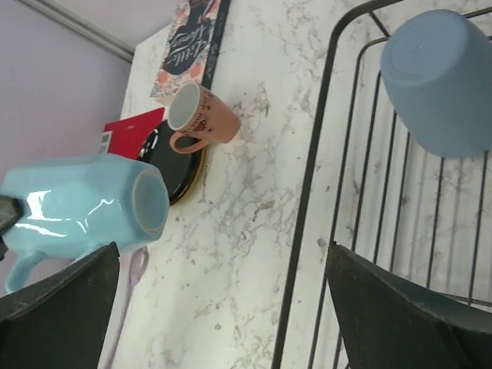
Operator: If a function returns true when its first argument is farther from the camera, does `check(the salmon-handled cup, the blue mug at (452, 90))` return true?
Robot: yes
Operator: If a person described the salmon-handled cup as being to the left of the blue mug here, did they get it right?
Robot: yes
Operator: If the arm drove the camera straight at either of the salmon-handled cup or the blue mug at the same speed, which would leave less time to stop before impact?
Robot: the blue mug
Operator: Fill the blank with left or right so the sentence is incorrect for the camera view: 'The gripper is not to the ___ of the blue mug.'
Robot: left
